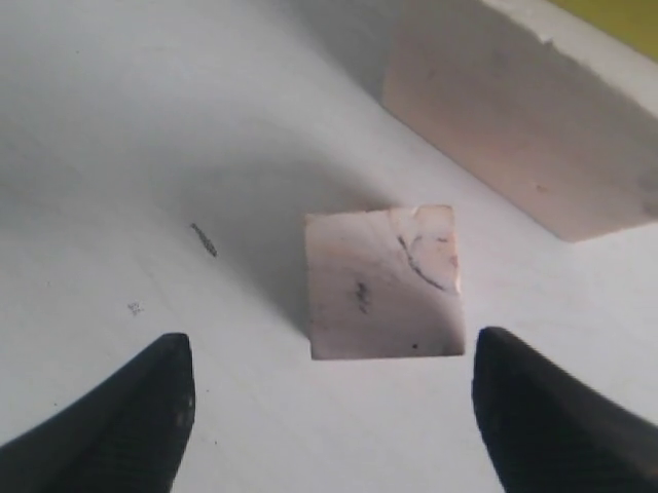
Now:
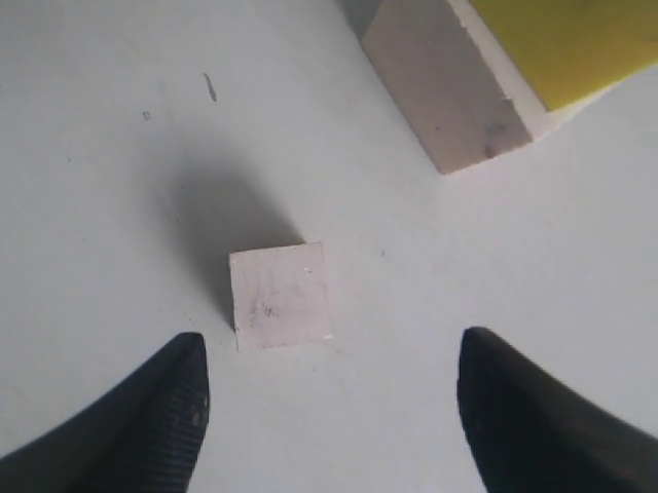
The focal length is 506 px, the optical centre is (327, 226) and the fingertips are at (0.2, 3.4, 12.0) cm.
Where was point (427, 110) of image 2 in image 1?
[515, 168]
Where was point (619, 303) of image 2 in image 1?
out of view
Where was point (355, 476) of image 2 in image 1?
out of view
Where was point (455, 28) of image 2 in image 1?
[531, 45]
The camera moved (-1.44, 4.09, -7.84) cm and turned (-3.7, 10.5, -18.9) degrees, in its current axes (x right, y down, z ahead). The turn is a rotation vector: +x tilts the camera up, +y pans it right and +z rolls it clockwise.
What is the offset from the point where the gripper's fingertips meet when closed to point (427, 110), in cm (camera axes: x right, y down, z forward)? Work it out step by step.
Match in image 1: (515, 168)
Lens distortion: small
With the camera's turn undone = (515, 168) rotated by (3.7, -10.5, 18.9) degrees = (431, 186)
Shift in y = 186 - 110 = 76 px
Pixels from centre = 186 - 226 = -40 px
Depth = (focal length * move down - pixels from centre * move ahead) / shift = (506 * 4.09 - (-40) * (-7.84)) / 76 = (2069.54 - 313.6) / 76 = 1755.94 / 76 = 23.1 cm
Right of the camera = (x - centre x) * depth / focal length = (427 - 327) * 23.1 / 506 = 4.6 cm
Down from the camera = (y - centre y) * depth / focal length = (110 - 226) * 23.1 / 506 = -5.3 cm
From the fingertips = (right, down, depth) - fingertips = (4.6, -5.3, 23.1) - (0.2, 3.4, 12.0) = (4.4, -8.7, 11.1) cm
Between the fingers? no
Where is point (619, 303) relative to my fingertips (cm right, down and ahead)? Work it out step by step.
Match in image 1: out of view, so can't triangulate
Depth by eye ~ 27.6 cm
Right of the camera ~ 15.7 cm
Down from the camera ~ 4.2 cm
From the fingertips = (right, down, depth) - fingertips = (15.7, 4.2, 27.6) - (0.2, 3.4, 12.0) = (15.5, 0.8, 15.6) cm
Between the fingers? no
